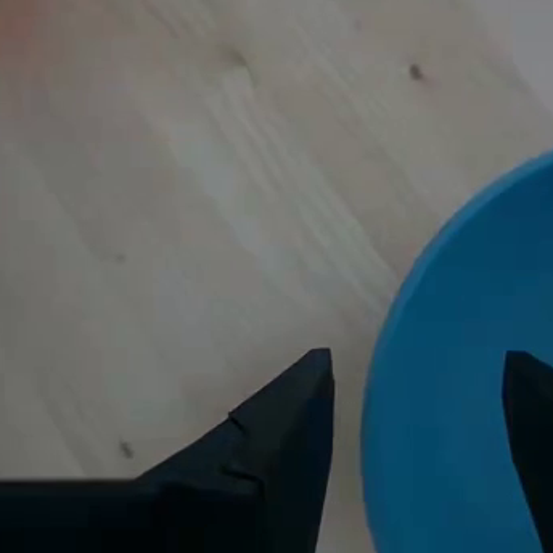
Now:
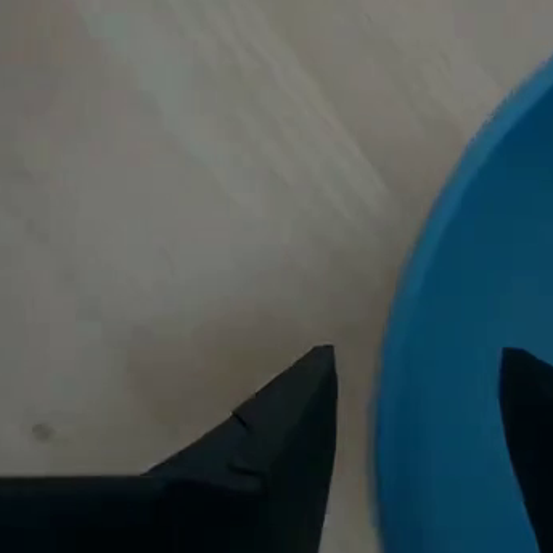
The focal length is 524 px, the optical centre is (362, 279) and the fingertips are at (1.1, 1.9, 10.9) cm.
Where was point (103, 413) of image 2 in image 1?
[171, 439]
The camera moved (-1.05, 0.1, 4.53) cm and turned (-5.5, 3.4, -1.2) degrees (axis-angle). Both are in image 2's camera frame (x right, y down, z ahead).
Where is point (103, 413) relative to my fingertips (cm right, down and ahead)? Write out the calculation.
Match in image 1: (171, 439)
Lens distortion: small
Corrected for the turn = (171, 439) rotated by (5.5, -3.4, 1.2) degrees = (137, 384)
Parallax in x = 137 - 103 = 34 px
Pixels from centre = 137 - 362 = -225 px
Depth = (focal length * move right - pixels from centre * move ahead) / parallax = (524 * (-1.05) - (-225) * 4.53) / 34 = (-550.2 - (-1019.25)) / 34 = 469.05 / 34 = 13.8 cm
Right of the camera = (x - centre x) * depth / focal length = (103 - 362) * 13.8 / 524 = -6.8 cm
Down from the camera = (y - centre y) * depth / focal length = (413 - 279) * 13.8 / 524 = 3.5 cm
From the fingertips = (right, down, depth) - fingertips = (-6.8, 3.5, 13.8) - (1.1, 1.9, 10.9) = (-7.9, 1.6, 2.9) cm
Would closing now pinch that exact spot? no
